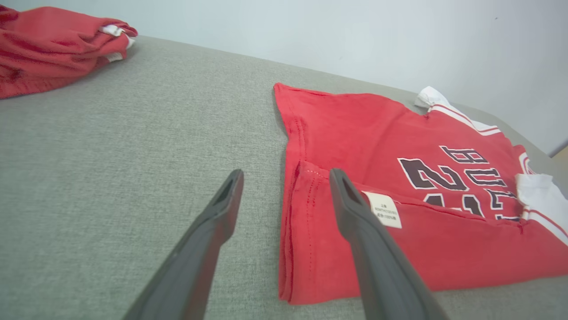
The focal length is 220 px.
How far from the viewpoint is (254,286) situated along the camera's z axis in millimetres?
136

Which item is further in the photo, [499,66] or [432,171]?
[499,66]

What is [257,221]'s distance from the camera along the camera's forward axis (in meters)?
0.16

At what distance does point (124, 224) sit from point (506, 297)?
30.9 cm

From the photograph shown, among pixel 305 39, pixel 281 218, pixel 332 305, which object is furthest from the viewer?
pixel 305 39

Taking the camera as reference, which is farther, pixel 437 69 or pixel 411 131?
pixel 437 69

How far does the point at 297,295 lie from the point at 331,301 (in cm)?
2.8

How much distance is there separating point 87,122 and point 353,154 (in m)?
0.25

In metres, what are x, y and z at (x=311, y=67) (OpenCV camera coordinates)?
(0.075, -0.278, 0.577)

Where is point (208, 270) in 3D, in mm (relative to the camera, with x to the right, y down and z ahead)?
(-24, 33, 70)

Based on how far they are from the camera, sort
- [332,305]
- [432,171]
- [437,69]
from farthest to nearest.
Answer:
[437,69] > [432,171] > [332,305]

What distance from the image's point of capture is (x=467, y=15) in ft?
1.73

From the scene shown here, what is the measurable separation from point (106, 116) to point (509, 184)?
0.46 meters

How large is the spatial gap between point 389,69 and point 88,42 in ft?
2.17

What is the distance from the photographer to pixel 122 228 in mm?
136

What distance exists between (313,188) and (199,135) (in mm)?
115

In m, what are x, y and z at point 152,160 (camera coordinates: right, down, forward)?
(-0.105, -0.008, 0.171)

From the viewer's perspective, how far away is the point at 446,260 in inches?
6.77

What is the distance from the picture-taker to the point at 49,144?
0.521 feet

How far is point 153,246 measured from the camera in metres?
0.13

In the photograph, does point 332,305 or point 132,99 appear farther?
point 132,99

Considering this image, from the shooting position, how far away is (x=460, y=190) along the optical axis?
9.06 inches

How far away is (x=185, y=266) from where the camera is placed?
63 millimetres
